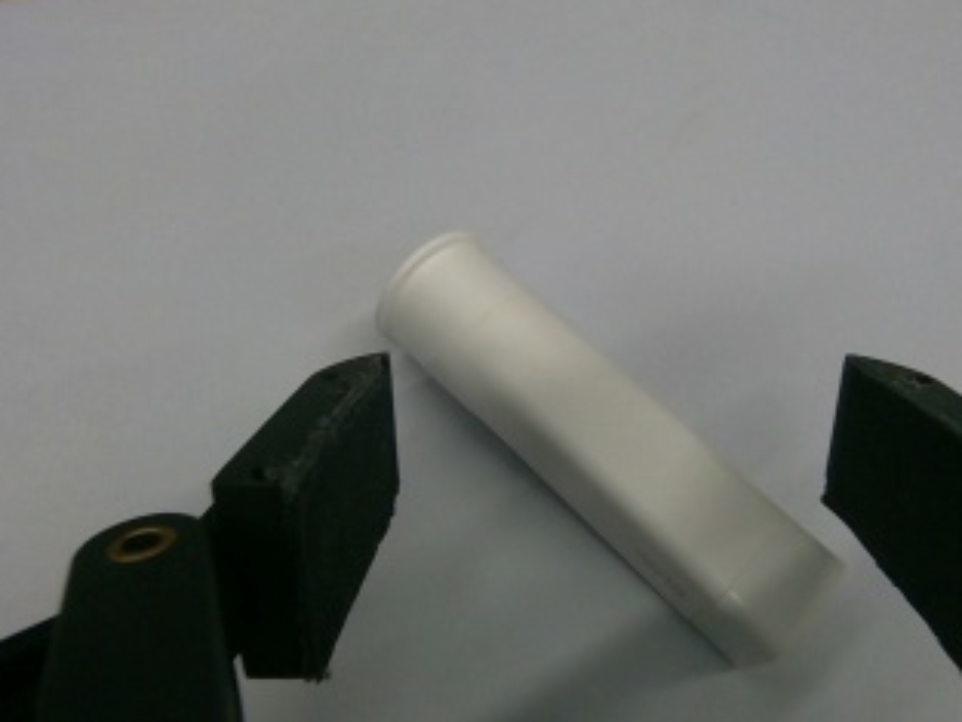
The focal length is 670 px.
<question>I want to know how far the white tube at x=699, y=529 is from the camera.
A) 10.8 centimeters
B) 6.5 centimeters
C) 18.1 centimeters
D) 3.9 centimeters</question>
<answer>A</answer>
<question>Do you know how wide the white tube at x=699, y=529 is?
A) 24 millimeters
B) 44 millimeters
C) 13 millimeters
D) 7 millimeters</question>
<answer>A</answer>
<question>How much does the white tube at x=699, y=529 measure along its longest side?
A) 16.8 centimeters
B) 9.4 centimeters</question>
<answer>B</answer>
